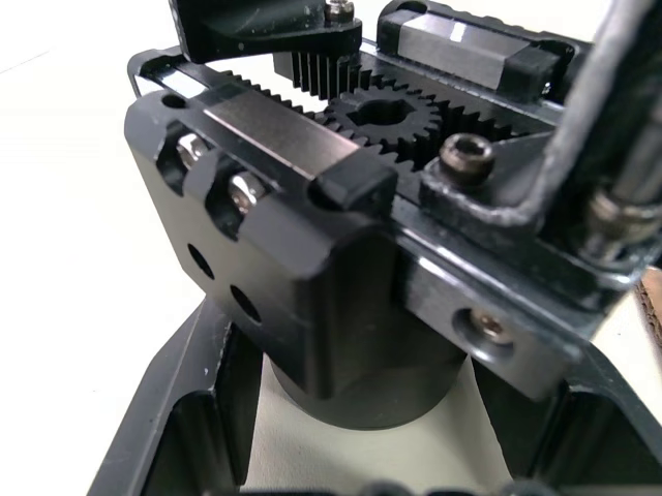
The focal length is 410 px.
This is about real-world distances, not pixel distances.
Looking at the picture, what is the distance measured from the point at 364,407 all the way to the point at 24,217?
0.410 ft

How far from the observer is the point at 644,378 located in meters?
0.095

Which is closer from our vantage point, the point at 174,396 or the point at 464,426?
the point at 174,396

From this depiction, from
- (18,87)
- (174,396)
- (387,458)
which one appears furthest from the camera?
(18,87)

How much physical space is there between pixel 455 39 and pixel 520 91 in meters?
0.014

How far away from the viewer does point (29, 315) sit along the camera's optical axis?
0.105 m

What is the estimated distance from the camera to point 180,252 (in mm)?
61

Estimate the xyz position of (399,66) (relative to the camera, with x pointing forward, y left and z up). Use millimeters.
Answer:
(69, -12, 30)

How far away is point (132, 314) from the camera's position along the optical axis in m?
0.106

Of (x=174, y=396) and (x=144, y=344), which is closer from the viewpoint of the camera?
(x=174, y=396)

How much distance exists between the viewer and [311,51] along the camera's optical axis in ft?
0.231

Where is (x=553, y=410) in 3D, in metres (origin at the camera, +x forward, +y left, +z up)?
(0.061, -0.034, -0.025)

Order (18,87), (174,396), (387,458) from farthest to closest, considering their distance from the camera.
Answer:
1. (18,87)
2. (387,458)
3. (174,396)

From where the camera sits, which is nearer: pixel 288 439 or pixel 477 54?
pixel 477 54

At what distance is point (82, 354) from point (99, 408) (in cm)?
1.6

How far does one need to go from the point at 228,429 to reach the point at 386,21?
7.2 cm

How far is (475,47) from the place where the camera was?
0.064 metres

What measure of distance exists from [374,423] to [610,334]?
0.067 m

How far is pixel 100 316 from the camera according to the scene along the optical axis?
4.14 inches

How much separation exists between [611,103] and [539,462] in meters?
0.058

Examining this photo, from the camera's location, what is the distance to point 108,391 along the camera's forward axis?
91 millimetres

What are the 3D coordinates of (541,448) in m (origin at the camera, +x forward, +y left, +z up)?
(0.064, -0.033, -0.033)

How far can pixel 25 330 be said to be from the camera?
0.102m
